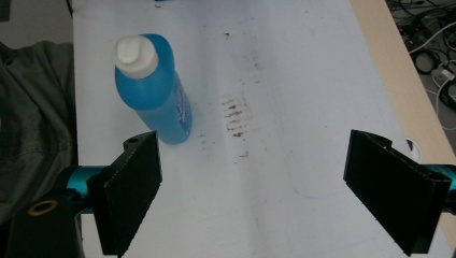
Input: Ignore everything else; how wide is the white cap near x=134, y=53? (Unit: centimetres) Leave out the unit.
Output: 3.1
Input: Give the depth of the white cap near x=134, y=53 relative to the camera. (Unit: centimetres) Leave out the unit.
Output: 16.9
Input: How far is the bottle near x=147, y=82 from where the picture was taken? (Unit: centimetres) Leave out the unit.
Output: 19.4
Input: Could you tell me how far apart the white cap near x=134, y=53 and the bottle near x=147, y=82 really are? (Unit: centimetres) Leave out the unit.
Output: 3.0
